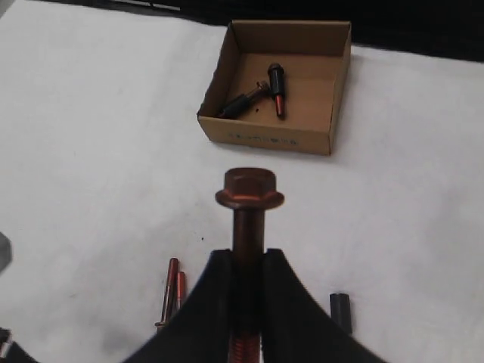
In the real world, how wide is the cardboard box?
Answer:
Approx. 15.2 cm.
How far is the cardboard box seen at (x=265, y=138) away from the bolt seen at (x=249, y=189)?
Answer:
Approx. 32.4 cm.
